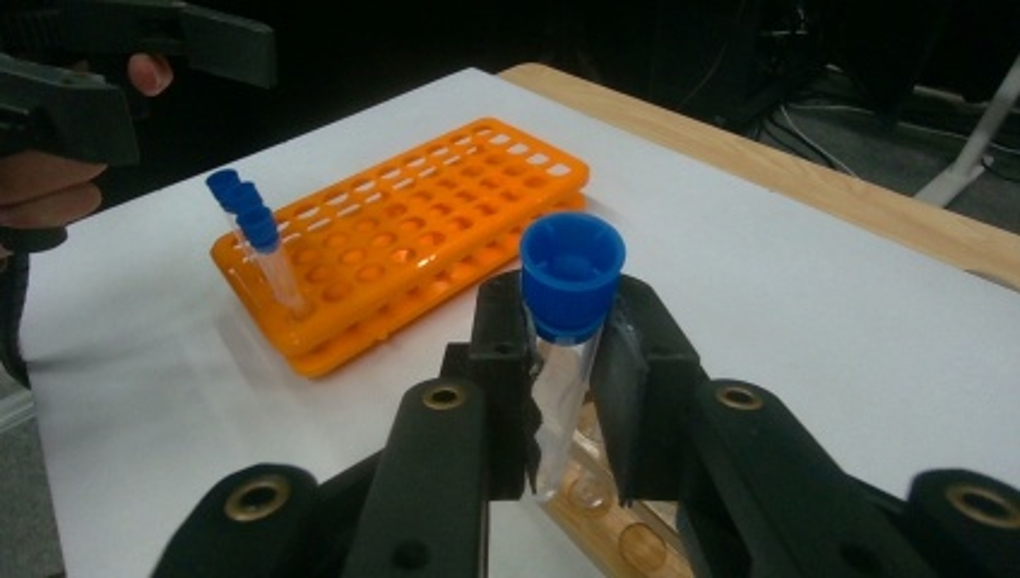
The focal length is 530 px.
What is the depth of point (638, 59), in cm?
152.0
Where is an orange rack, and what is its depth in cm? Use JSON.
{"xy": [405, 232], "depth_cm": 33.9}
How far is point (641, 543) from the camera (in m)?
0.222
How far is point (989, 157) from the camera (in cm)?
147.0
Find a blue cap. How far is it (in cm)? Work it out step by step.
Pixel: (571, 244)
Edges: (572, 213), (572, 343)
Size in pixels = 343 - 213 = 130 px
Real size ≈ 1.9 cm
Depth = focal length · real size / size in pixels = 530 · 1.9 / 130 = 7.7 cm
